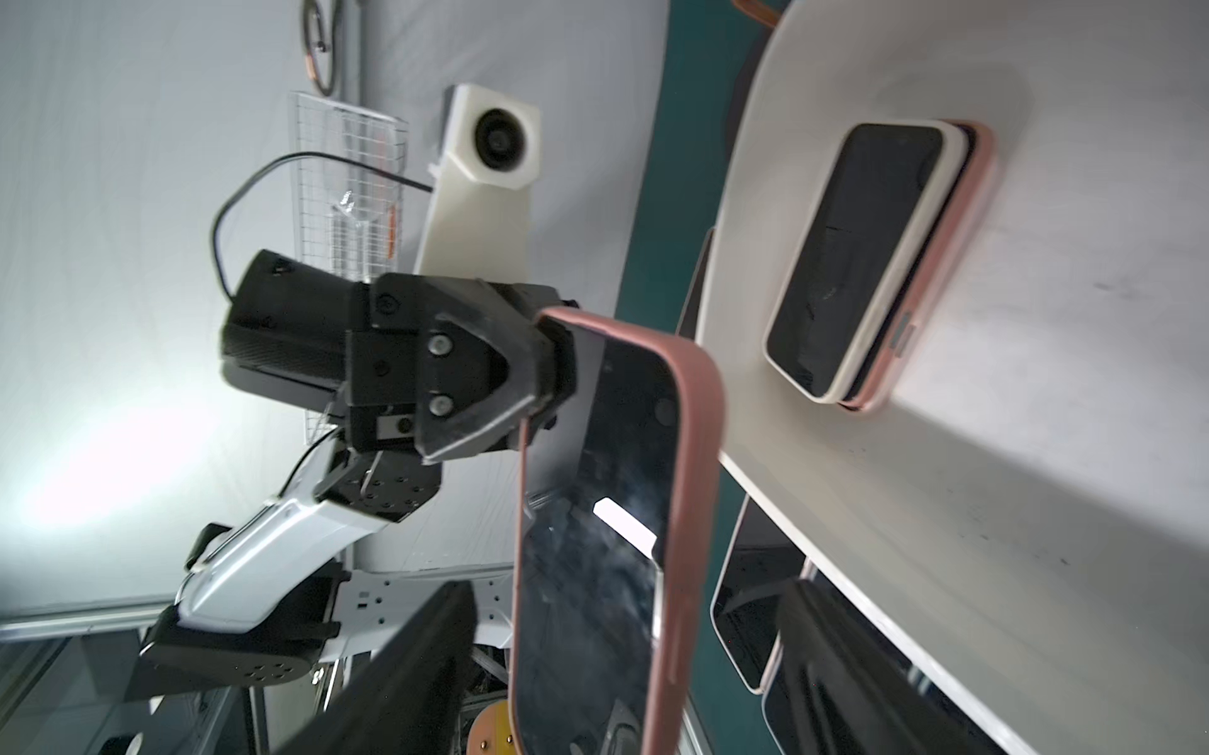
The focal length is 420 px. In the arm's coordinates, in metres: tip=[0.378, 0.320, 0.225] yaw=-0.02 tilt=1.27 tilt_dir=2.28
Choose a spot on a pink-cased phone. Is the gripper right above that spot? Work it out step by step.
Pink-cased phone: at (976, 182)
Spot straight below the gripper: (1068, 574)
Offset right in the image ≈ 0.018 m, ignoring height (the point only appears left of the landing spot because of the viewpoint)
Offset up in the image ≈ 0.163 m
Image right, in the arm's axes = (cos(yaw), sin(yaw)) = (cos(-0.02), sin(-0.02)) = (1.000, -0.020)
Image up, in the arm's axes = (-sin(yaw), cos(yaw)) = (0.020, 1.000)
Move = offset right × image right + offset up × image up = 0.018 × (1.000, -0.020) + 0.163 × (0.020, 1.000) = (0.021, 0.163) m
New position = tip + move = (0.378, 0.320) + (0.021, 0.163) = (0.399, 0.483) m
Distance to move = √(0.021² + 0.163²) = 0.164 m
Lined up (within 0.02 m)? 0.164 ≥ 0.02, so no
